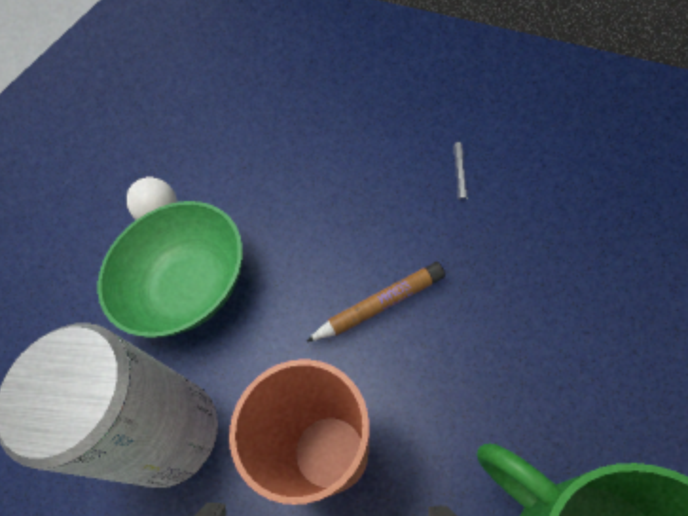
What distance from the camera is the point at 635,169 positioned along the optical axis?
349 millimetres

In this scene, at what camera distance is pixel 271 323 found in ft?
1.095

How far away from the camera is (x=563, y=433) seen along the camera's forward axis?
0.259 meters

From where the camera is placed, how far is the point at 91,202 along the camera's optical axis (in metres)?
0.439

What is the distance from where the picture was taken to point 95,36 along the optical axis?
0.588 m

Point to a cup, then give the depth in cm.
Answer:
(300, 433), 27.8 cm

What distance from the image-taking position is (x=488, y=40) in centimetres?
45.1

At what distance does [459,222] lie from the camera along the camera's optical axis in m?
0.352

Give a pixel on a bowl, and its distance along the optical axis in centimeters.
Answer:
[171, 270], 37.3 centimeters

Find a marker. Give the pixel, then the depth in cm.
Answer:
[380,300], 31.4 cm

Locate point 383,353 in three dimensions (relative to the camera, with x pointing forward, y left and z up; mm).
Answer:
(306, -28, -68)

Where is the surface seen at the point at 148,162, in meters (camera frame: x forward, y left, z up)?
(0.453, 0.188, 0.086)

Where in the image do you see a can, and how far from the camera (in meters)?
(103,410), 0.199 meters

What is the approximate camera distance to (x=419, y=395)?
0.286 meters
